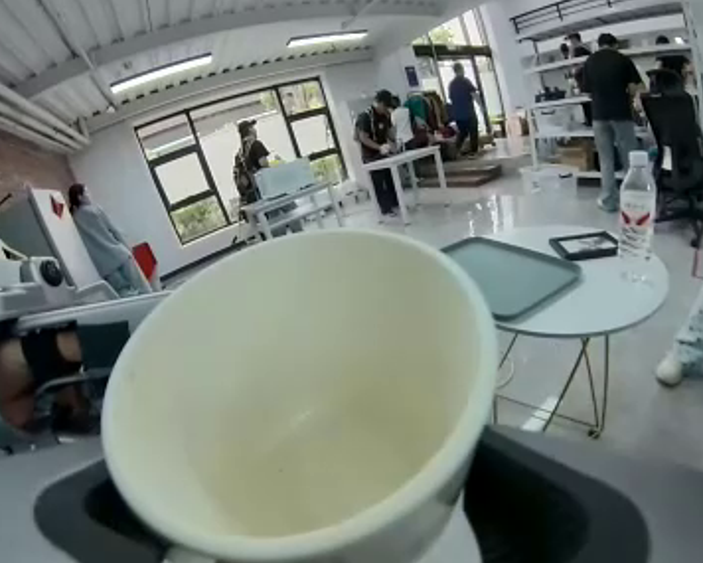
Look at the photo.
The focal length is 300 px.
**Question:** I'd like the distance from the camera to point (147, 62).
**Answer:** 102.0 in.

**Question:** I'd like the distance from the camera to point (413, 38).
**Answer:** 163.8 in.

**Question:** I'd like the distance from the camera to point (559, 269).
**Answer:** 21.9 in.

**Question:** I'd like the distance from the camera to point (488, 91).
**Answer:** 215.9 in.

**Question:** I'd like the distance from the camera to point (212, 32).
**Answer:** 92.4 in.

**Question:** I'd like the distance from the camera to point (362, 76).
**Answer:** 198.4 in.

